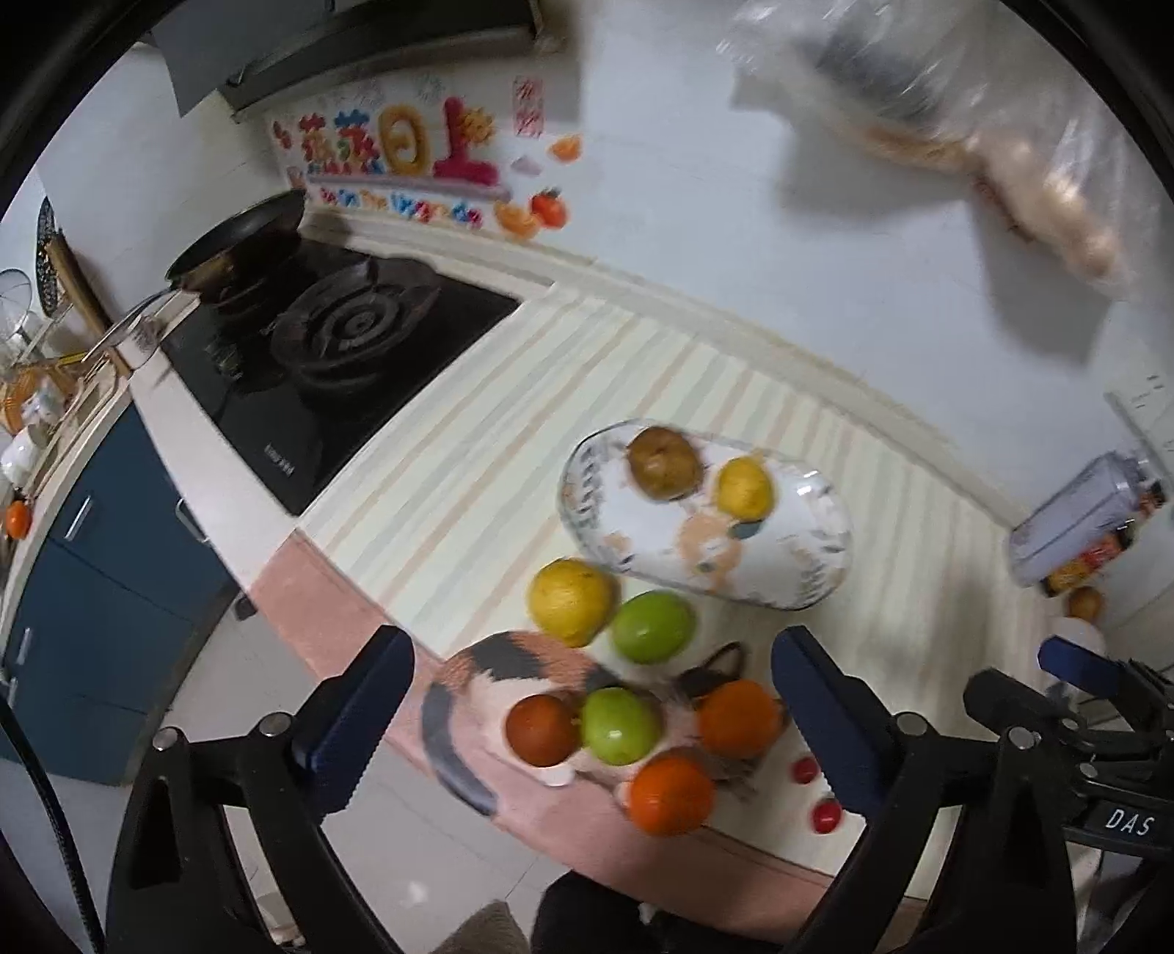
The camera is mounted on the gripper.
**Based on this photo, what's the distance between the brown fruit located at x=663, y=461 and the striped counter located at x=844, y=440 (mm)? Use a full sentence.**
The 3D distance between the brown fruit located at x=663, y=461 and the striped counter located at x=844, y=440 comes to 263 millimetres.

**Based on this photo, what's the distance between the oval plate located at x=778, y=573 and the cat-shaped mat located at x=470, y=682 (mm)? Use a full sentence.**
The 3D distance between the oval plate located at x=778, y=573 and the cat-shaped mat located at x=470, y=682 comes to 282 millimetres.

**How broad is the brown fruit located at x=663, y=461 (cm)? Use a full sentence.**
The real width of the brown fruit located at x=663, y=461 is roughly 6.4 centimetres.

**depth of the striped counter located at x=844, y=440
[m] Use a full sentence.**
Looking through the camera, the striped counter located at x=844, y=440 is about 0.470 metres away.

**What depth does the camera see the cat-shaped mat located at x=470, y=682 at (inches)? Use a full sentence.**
The camera sees the cat-shaped mat located at x=470, y=682 at a depth of 13.2 inches.

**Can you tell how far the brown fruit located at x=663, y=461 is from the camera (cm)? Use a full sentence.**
The distance between the lens and the brown fruit located at x=663, y=461 is 37.0 centimetres.

